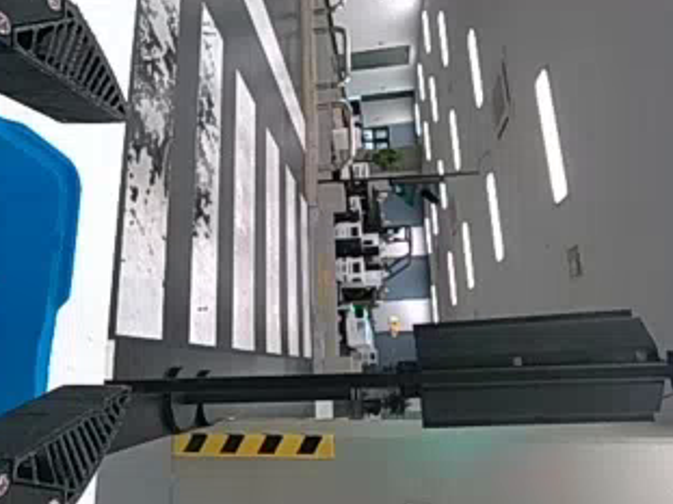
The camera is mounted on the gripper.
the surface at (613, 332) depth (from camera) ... 5.1 ft
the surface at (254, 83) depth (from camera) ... 14.0 ft
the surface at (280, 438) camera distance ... 7.3 ft
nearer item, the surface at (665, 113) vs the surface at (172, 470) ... the surface at (172, 470)
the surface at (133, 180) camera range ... 6.6 ft
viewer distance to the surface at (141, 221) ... 6.8 ft
